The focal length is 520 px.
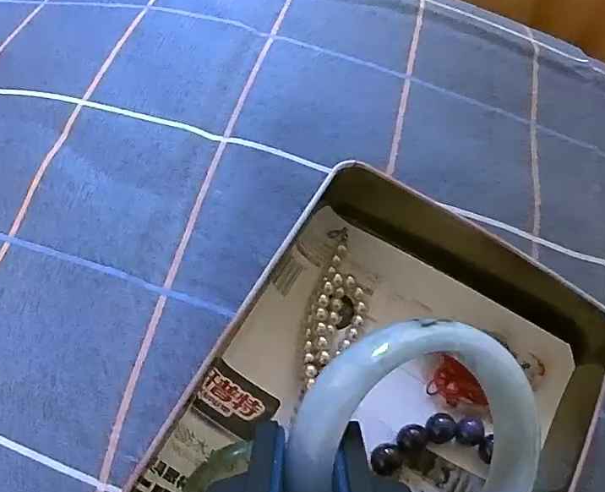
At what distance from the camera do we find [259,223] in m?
0.25

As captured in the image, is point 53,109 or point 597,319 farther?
point 53,109

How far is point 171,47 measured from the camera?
1.000 ft

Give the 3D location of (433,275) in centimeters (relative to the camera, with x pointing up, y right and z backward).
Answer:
(-1.4, 6.4, -25.0)

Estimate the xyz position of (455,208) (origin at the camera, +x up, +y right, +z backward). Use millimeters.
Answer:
(22, 83, -276)

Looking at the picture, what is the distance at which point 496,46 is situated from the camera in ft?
1.13

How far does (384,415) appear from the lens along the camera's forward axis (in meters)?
0.22

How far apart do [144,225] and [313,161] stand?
0.311 ft

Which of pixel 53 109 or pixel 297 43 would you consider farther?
pixel 297 43

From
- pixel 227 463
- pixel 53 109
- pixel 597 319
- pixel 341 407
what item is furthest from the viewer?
pixel 53 109

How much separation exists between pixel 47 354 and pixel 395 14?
31.0 centimetres

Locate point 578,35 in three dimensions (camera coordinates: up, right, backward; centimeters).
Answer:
(34.2, 42.9, -69.0)

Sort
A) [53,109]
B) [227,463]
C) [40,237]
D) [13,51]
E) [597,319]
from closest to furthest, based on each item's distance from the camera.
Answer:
[227,463]
[597,319]
[40,237]
[53,109]
[13,51]

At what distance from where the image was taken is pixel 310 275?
0.792ft

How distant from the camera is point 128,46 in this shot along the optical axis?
302mm

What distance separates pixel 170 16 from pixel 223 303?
20.8 centimetres

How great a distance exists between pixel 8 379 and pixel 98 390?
4.5 centimetres

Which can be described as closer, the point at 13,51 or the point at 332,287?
the point at 332,287

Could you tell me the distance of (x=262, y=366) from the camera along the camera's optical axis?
0.22m

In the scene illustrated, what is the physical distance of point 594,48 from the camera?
676 millimetres

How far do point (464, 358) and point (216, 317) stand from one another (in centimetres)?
13.1

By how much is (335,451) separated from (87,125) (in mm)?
238

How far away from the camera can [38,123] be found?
26.8cm
